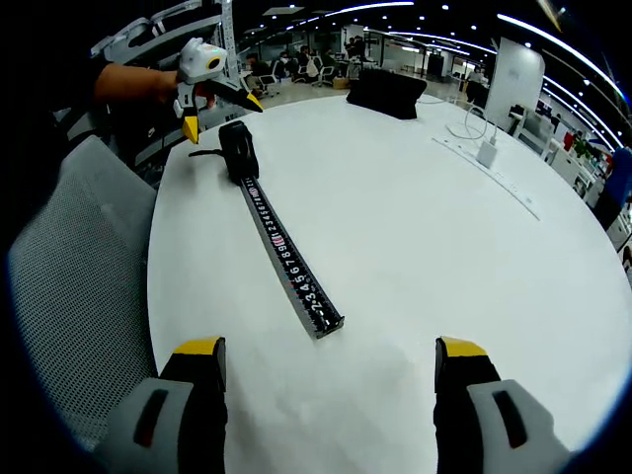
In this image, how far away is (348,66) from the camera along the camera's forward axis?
3.54m

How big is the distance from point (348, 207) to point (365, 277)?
9.6cm

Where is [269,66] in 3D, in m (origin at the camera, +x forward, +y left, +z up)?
(3.236, 1.166, 3.794)

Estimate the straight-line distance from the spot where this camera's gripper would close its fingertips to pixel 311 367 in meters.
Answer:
0.04

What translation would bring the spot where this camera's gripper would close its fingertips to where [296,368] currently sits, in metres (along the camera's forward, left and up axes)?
(0.017, 0.025, -0.037)

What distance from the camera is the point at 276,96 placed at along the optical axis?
3.48m

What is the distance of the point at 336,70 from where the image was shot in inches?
144.14

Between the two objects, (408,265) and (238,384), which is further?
(408,265)

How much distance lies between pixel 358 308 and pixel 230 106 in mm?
1143

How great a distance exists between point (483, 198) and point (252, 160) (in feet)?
1.19

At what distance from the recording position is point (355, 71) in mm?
3613

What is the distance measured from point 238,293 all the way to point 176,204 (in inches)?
8.43

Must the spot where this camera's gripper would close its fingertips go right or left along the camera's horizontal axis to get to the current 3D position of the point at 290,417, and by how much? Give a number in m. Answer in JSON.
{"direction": "left", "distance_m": 0.028}

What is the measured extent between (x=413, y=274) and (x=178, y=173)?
0.46 metres

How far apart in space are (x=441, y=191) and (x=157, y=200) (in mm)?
483

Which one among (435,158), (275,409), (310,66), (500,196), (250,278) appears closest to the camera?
(275,409)

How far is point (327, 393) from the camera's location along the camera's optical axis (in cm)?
12.9

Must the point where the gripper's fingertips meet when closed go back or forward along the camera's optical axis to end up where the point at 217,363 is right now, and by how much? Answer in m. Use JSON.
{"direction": "back", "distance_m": 0.055}

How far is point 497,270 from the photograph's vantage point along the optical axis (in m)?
0.18

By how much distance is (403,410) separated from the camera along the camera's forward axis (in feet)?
0.38

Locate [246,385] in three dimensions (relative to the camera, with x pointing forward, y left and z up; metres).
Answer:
(0.132, 0.061, -0.114)

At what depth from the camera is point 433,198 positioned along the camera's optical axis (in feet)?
0.85

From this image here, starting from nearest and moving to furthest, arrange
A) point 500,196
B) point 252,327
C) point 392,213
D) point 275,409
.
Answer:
point 275,409 < point 252,327 < point 392,213 < point 500,196

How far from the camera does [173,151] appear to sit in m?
0.44

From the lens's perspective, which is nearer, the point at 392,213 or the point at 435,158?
the point at 392,213

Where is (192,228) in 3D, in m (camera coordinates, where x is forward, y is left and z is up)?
(0.241, 0.175, 0.019)

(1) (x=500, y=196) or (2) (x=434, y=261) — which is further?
(1) (x=500, y=196)
